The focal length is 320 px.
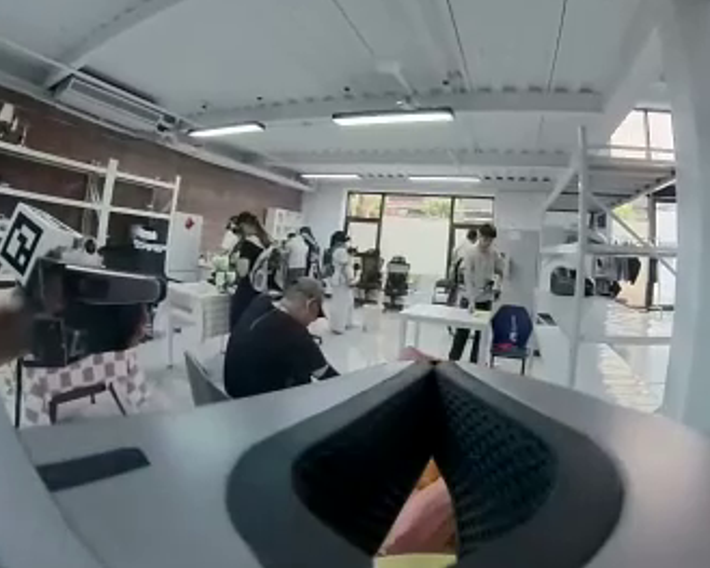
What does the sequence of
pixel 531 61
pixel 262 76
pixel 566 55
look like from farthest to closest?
pixel 262 76, pixel 531 61, pixel 566 55

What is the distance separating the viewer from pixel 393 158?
14.283 ft

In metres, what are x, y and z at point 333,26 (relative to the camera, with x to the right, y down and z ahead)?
(-0.254, -1.839, 1.966)

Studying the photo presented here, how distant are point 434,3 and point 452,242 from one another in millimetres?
3491

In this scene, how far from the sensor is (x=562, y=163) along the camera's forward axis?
12.067 feet

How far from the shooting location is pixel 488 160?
4.026 m

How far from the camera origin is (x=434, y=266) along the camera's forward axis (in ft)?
15.390

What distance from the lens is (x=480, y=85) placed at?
2.427m

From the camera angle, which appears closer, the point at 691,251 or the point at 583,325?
the point at 691,251

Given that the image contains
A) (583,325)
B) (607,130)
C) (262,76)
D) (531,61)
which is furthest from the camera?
(262,76)

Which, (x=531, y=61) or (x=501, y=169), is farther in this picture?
(x=501, y=169)

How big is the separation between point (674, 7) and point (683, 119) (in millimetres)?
560

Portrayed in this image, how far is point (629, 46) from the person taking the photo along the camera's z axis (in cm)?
122.9

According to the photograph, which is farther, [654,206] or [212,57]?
[654,206]

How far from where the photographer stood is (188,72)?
2867 millimetres

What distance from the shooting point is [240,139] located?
462.8 cm

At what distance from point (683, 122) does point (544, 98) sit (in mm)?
1806

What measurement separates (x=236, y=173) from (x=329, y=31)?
12.640ft

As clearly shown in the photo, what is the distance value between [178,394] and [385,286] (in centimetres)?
308.7

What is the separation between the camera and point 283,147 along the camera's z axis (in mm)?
4895

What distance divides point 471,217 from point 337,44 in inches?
126.27

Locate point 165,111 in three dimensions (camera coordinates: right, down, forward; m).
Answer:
(-2.544, -2.035, 3.707)

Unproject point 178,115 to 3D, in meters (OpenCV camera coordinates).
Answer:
(-2.471, -2.084, 3.920)
